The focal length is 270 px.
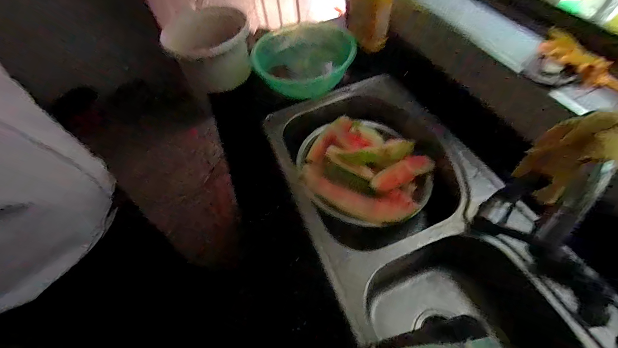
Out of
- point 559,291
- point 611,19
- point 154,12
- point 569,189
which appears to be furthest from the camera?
point 154,12

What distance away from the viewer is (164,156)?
579mm

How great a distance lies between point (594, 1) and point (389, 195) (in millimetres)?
620

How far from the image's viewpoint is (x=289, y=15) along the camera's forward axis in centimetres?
182.7

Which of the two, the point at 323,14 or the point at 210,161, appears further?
the point at 323,14

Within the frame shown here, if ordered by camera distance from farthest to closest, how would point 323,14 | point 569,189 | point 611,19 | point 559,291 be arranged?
1. point 323,14
2. point 611,19
3. point 559,291
4. point 569,189

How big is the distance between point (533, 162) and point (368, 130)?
0.503 m

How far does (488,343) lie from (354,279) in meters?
0.223

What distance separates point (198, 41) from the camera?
0.820m

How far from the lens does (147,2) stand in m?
1.274

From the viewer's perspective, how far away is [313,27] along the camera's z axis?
82.4 centimetres

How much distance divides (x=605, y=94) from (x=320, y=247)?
1.876 ft

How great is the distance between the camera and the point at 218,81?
844 mm

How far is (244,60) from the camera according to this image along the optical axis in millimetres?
835

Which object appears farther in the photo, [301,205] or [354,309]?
[301,205]

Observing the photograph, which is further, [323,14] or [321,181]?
[323,14]

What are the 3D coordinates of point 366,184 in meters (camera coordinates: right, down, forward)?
(0.141, 0.026, 0.668)

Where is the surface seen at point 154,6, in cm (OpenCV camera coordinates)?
(-74.4, -80.5, 130.5)

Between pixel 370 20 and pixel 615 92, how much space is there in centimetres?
56.5

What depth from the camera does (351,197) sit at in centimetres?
66.5

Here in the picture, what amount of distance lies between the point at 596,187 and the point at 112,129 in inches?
38.87

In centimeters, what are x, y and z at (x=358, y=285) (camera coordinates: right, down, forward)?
(9.4, 21.4, 52.1)

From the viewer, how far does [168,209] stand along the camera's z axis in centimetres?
57.4
